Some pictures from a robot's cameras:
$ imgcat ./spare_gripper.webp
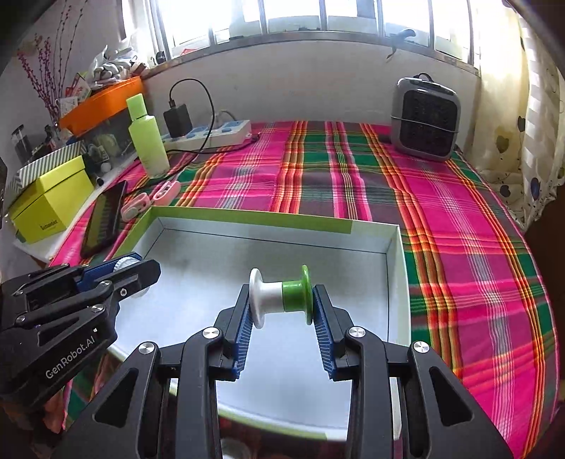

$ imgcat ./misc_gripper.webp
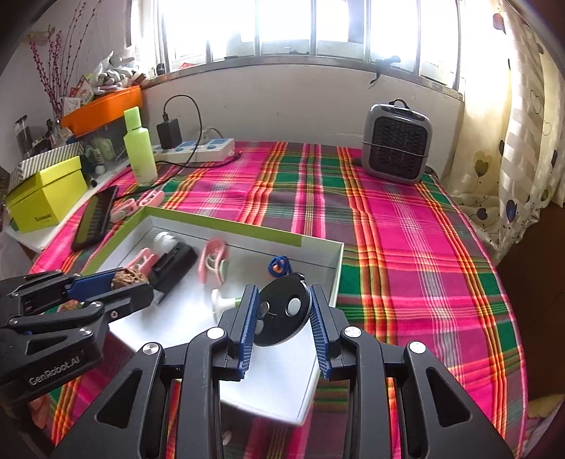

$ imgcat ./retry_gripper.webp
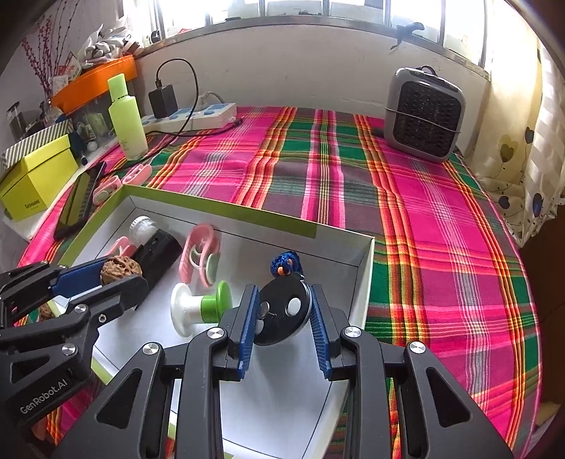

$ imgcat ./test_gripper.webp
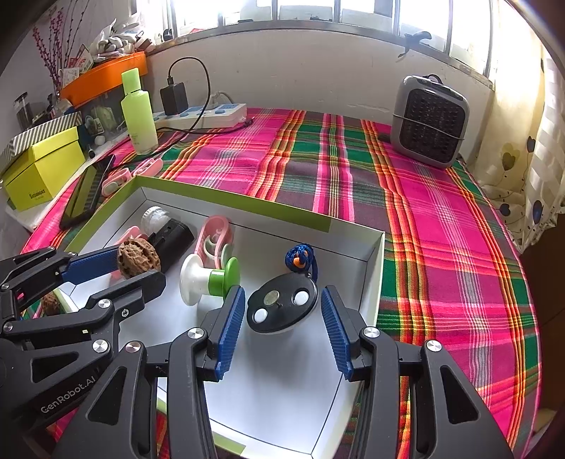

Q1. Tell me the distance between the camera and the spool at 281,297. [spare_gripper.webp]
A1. Depth: 10.6 cm.

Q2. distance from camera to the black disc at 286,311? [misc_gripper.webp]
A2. Roughly 10.6 cm.

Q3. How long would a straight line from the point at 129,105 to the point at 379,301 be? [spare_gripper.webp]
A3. My estimate is 41.4 cm.

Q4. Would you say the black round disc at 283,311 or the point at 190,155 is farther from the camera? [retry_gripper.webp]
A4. I'd go with the point at 190,155.

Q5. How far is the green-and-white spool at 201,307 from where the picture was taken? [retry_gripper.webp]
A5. Depth: 11.2 cm.

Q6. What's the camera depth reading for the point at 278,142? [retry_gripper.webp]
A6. 28.6 cm.

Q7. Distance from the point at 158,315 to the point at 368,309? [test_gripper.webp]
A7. I'd say 14.0 cm.

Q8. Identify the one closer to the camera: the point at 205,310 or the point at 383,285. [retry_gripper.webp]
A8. The point at 205,310 is closer.

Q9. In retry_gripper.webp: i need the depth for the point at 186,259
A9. Depth: 14.6 cm.

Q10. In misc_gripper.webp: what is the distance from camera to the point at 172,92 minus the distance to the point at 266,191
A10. The point at 172,92 is farther by 17.1 cm.

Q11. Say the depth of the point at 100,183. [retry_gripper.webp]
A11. Looks like 25.7 cm.

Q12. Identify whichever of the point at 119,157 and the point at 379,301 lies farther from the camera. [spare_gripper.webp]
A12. The point at 119,157 is deeper.

